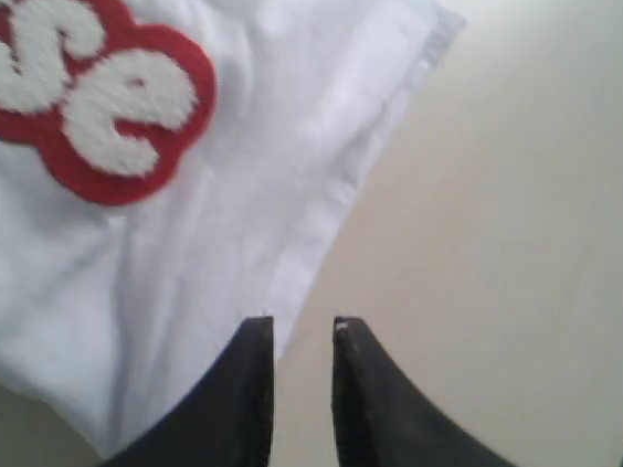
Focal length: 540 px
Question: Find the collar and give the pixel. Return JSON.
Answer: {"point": null}

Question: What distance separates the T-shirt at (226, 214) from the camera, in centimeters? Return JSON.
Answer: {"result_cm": 23}

